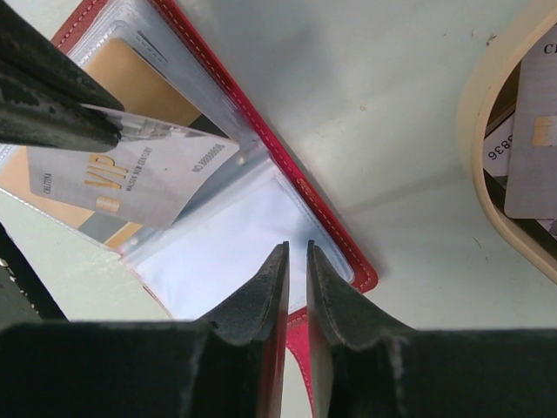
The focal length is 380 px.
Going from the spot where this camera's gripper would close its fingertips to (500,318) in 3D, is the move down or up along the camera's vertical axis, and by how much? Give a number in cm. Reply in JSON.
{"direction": "down", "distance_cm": 3.0}

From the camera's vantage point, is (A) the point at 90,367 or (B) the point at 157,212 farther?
(B) the point at 157,212

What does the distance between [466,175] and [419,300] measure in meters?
0.06

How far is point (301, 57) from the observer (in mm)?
136

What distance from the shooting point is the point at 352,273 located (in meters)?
0.16

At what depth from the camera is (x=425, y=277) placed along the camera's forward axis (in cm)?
15.7

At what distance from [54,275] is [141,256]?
74 millimetres

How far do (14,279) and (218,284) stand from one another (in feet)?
0.44

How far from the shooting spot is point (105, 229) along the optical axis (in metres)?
0.17

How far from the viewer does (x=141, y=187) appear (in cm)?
13.5

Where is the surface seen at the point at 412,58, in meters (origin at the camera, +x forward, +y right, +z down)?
(0.126, 0.046, -0.052)

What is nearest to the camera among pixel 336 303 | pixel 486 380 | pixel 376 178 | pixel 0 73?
pixel 486 380

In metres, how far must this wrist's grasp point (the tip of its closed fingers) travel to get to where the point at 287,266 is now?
0.03

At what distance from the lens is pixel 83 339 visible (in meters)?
0.03

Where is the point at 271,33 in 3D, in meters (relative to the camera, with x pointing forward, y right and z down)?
(0.135, -0.002, -0.063)

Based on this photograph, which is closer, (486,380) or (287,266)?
(486,380)

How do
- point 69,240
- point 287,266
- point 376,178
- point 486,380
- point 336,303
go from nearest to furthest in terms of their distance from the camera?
point 486,380 < point 336,303 < point 287,266 < point 376,178 < point 69,240

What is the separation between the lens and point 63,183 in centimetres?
13.7

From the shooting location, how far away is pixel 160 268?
0.18 meters

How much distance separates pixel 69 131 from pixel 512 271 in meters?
0.16

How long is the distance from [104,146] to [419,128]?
4.06 inches

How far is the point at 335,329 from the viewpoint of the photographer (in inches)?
2.77

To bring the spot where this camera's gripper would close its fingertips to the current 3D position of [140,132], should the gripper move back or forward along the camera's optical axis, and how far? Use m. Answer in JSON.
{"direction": "back", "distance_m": 0.047}

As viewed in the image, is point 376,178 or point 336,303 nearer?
point 336,303

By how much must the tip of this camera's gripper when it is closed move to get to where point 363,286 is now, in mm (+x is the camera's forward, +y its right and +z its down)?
(14, 30, 17)

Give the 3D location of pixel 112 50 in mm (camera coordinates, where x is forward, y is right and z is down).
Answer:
(126, -54, -52)

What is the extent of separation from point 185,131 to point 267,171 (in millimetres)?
52
